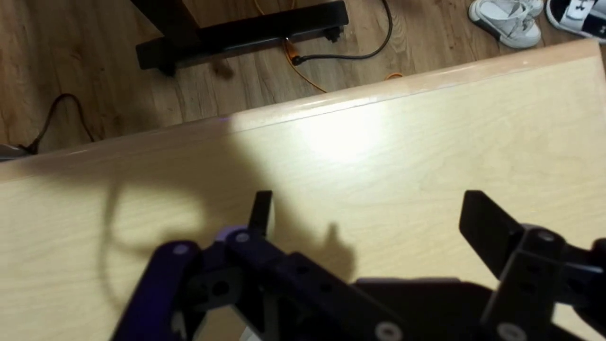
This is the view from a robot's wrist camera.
The estimated depth of the point at [64, 205] from the camera is 15.6 in.
The vector from the point at [230, 223] to the point at [439, 109] has a length of 11.1 in.
The z-distance from the camera to the point at [439, 109] is 16.3 in.
The camera is separated from the point at [548, 58] by 16.5 in.
